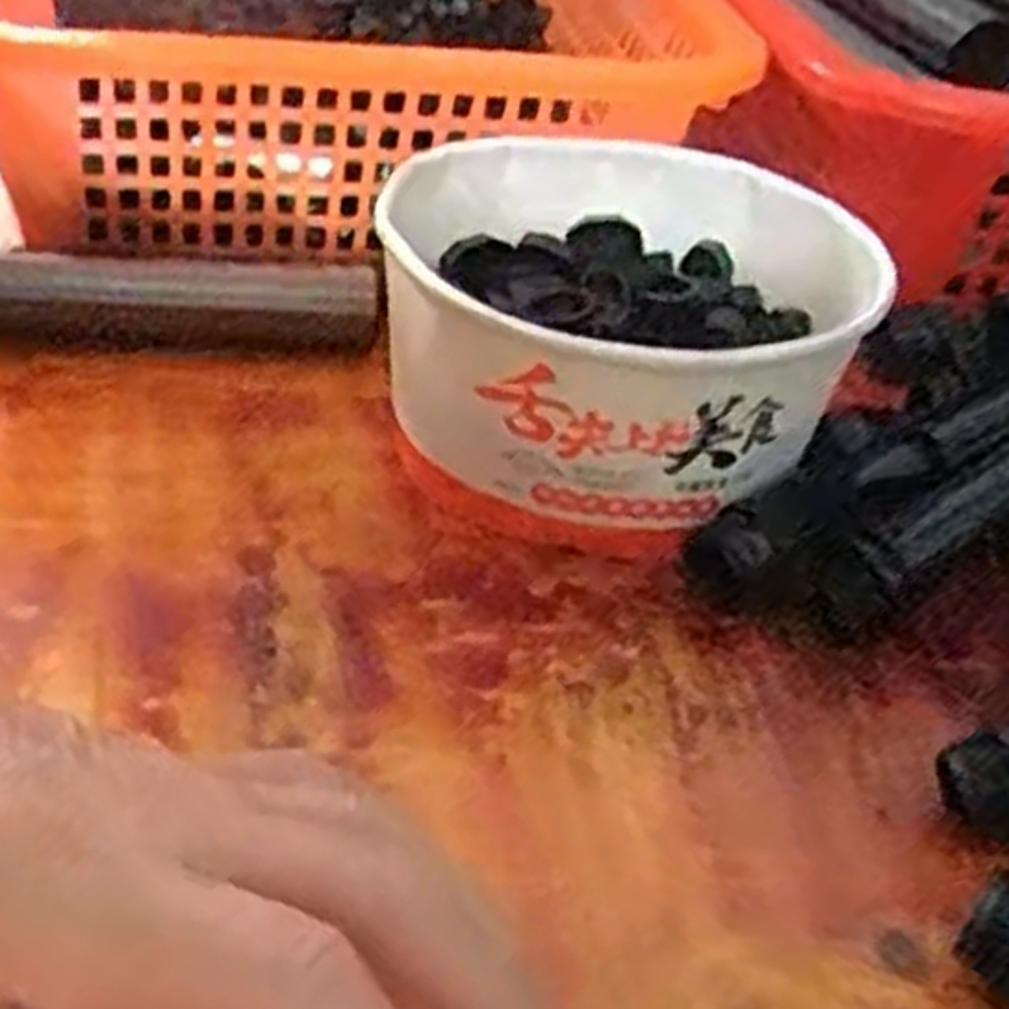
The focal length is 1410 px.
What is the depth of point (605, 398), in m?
0.343
